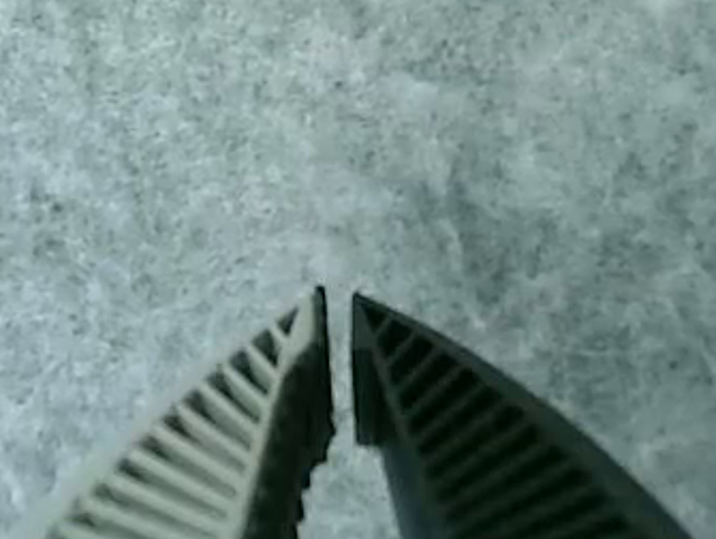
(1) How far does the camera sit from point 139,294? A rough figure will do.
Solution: ~17 centimetres
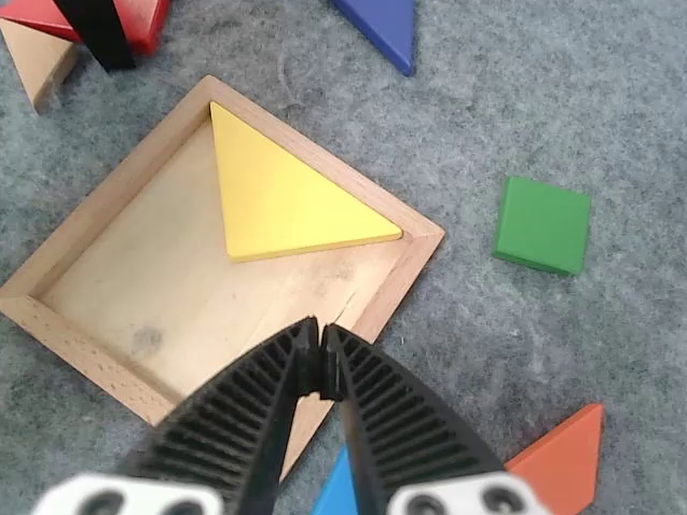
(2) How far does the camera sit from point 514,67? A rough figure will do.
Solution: ~23 centimetres
